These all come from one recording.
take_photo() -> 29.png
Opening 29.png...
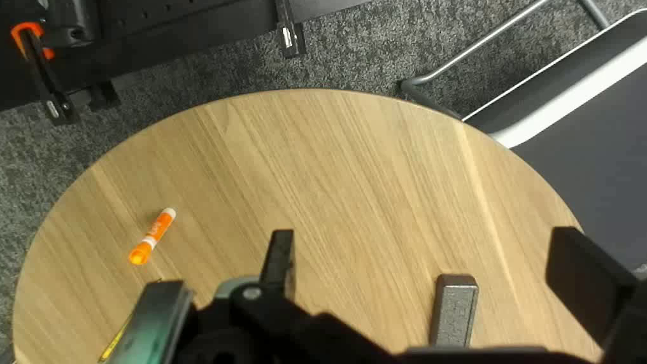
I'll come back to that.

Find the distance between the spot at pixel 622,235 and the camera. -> About 818 mm
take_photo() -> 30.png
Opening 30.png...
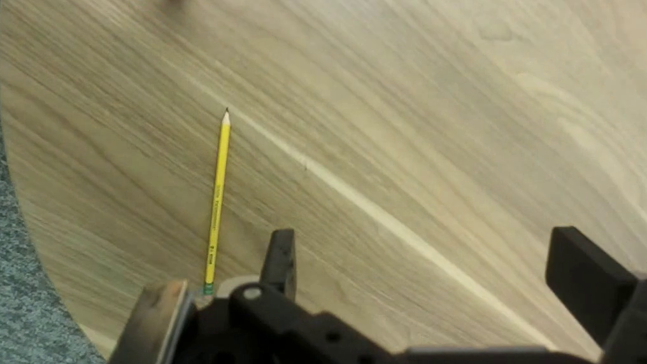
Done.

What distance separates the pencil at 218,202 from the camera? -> About 408 mm
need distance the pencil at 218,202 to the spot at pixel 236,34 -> About 140 mm
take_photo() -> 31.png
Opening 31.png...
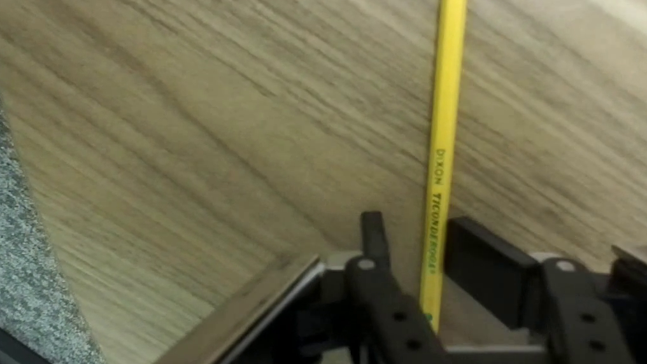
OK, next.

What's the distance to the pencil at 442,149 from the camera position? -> About 147 mm
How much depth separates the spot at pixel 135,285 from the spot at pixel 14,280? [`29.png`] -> About 833 mm
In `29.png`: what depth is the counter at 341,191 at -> About 616 mm
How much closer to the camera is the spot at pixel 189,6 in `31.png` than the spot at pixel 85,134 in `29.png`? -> 1180 mm
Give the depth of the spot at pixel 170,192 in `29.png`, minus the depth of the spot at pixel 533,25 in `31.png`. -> 482 mm
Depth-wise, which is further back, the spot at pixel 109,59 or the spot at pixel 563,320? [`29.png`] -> The spot at pixel 563,320
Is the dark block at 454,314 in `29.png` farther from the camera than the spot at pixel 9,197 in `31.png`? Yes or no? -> No
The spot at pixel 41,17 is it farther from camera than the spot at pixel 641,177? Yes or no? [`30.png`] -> No
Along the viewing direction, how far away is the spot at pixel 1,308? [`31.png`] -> About 1135 mm
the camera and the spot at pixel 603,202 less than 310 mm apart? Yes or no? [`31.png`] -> Yes
